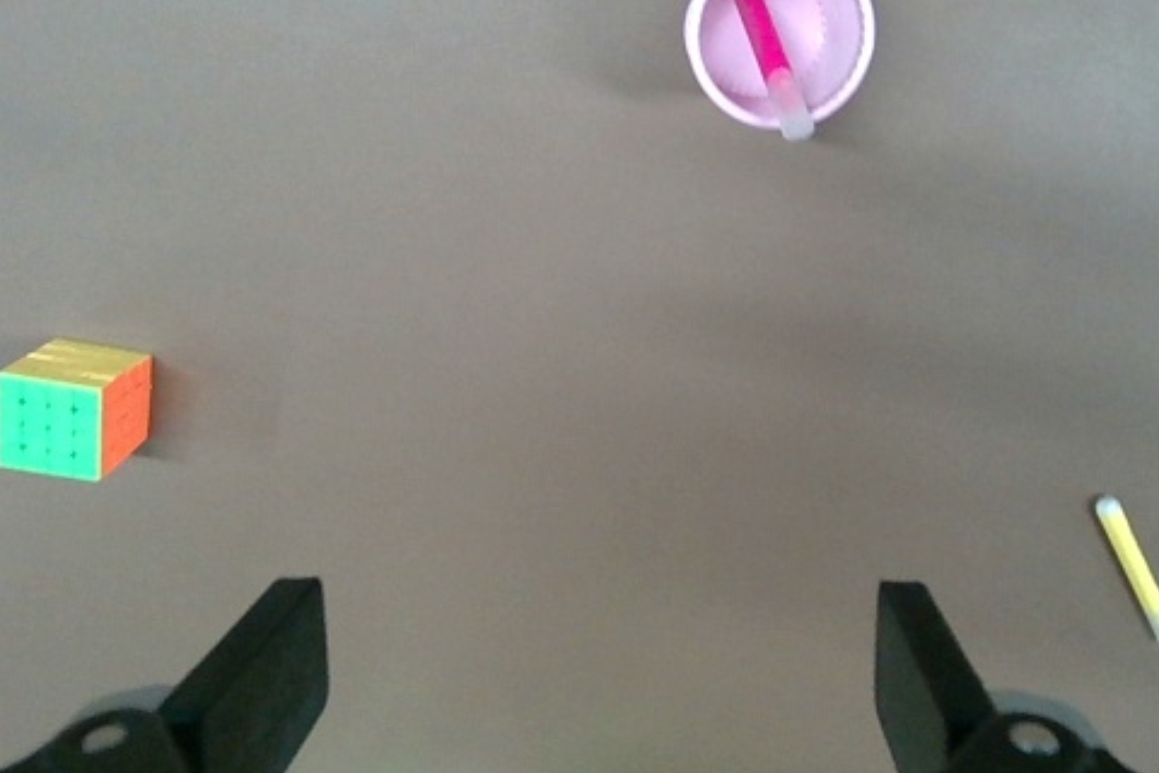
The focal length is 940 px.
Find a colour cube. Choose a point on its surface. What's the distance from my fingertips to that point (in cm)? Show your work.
Where the fingertips would meet: pixel (603, 639), depth ≈ 16.4 cm
Colour cube: pixel (71, 402), depth ≈ 53.1 cm
Ahead = object depth - fingertip depth = 53.1 - 16.4 = 36.7 cm
Right of the fingertips ≈ -32.8 cm
Down from the fingertips ≈ 0.4 cm
Distance = sqrt(ahead^2 + right^2 + down^2) = sqrt(36.7^2 + (-32.8)^2 + 0.4^2) = 49.2 cm
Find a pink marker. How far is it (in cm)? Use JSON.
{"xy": [795, 124], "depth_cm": 45.1}
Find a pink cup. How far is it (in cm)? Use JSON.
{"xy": [829, 71], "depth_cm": 50.4}
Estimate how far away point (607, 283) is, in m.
0.580
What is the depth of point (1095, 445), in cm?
62.2
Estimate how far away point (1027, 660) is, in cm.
66.7
